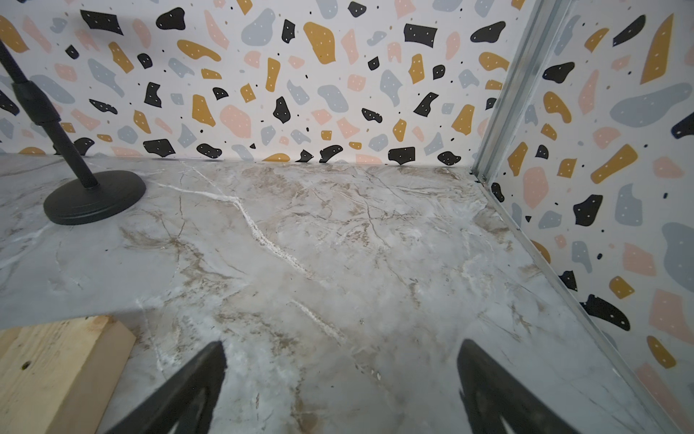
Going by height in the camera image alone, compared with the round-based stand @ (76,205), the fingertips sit lower.
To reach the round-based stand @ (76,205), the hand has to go left.
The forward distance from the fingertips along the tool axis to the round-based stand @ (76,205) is 24 centimetres.
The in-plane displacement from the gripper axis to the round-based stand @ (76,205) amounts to 36 centimetres left and 5 centimetres down.
